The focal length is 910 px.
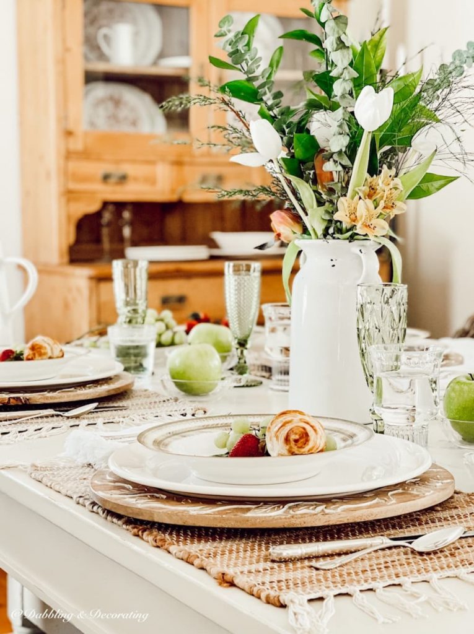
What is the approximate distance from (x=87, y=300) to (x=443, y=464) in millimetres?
2181

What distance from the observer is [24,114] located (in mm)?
3254

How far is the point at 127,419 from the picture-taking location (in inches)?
47.4

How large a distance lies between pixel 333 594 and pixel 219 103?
870mm

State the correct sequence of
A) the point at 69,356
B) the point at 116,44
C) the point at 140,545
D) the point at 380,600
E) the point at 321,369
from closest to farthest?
the point at 380,600, the point at 140,545, the point at 321,369, the point at 69,356, the point at 116,44

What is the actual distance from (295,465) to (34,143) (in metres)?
2.67

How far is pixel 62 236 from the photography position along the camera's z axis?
124 inches

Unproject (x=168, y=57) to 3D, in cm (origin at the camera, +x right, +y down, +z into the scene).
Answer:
(-25, -95, 332)

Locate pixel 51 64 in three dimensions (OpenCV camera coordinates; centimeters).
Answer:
(-63, -85, 308)

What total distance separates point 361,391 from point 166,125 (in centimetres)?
237

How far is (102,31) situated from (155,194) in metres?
0.59

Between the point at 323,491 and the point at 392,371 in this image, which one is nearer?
the point at 323,491

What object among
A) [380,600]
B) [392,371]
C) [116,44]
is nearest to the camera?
[380,600]

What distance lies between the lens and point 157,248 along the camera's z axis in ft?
10.7

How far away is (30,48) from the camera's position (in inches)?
125

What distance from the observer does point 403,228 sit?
395cm

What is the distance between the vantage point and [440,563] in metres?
0.65

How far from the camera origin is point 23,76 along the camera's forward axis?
3234mm

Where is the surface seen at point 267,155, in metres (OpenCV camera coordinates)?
(0.04, -0.20, 1.12)

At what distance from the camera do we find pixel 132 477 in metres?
0.77

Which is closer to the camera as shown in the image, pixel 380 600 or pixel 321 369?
pixel 380 600

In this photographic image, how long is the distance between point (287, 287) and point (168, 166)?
2.19 m

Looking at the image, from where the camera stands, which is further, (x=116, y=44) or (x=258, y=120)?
(x=116, y=44)
